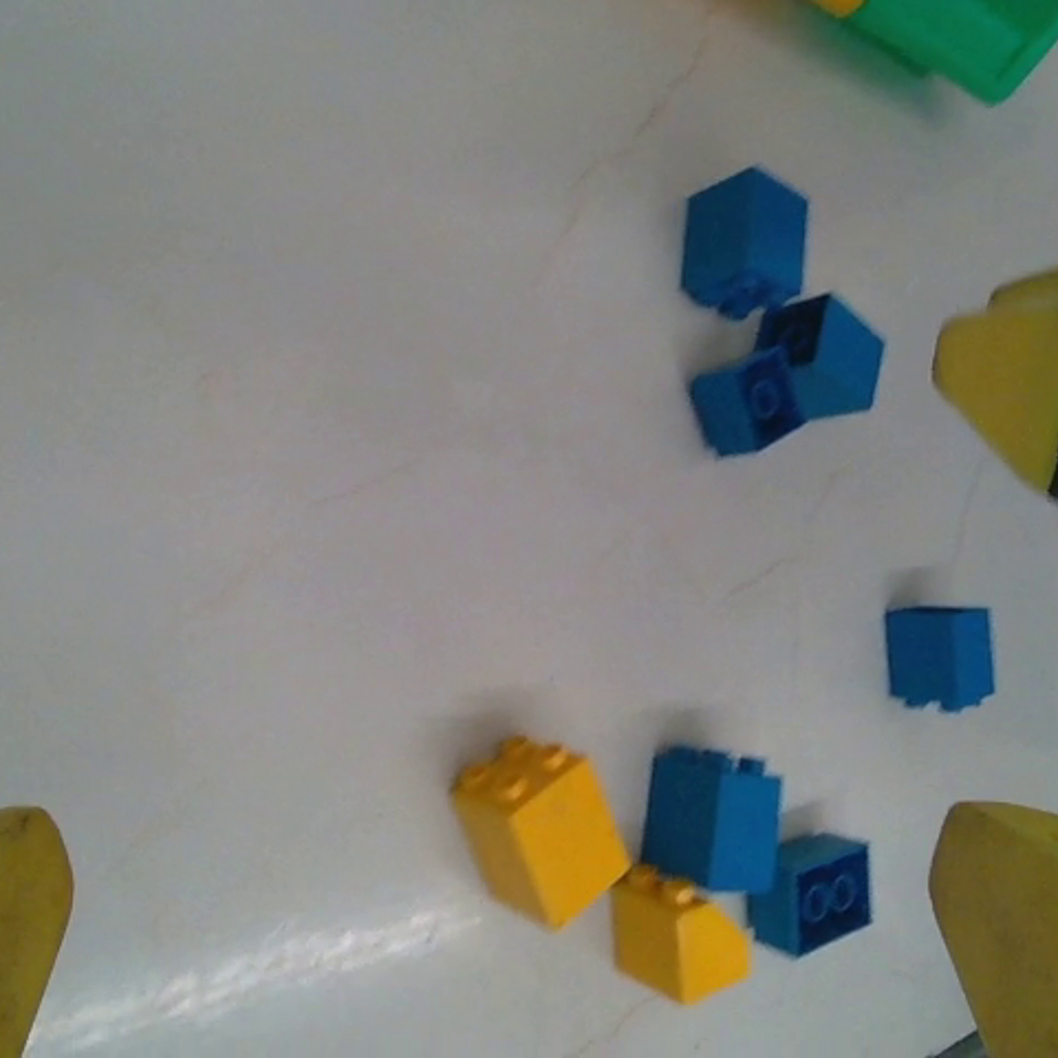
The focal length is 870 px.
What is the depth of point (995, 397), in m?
0.163
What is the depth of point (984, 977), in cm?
8.5
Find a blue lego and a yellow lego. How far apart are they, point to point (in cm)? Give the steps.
Blue lego: at (743, 230), depth: about 30.2 cm
Yellow lego: at (538, 825), depth: about 23.7 cm
Difference in the image plane: about 20.0 cm
Depth difference = 30.2 - 23.7 = 6.5 cm
Straight-line distance = sqrt(difference in the image plane^2 + depth difference^2) = sqrt(20.0^2 + 6.5^2) = 21.0 cm
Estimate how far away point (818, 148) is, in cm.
37.7
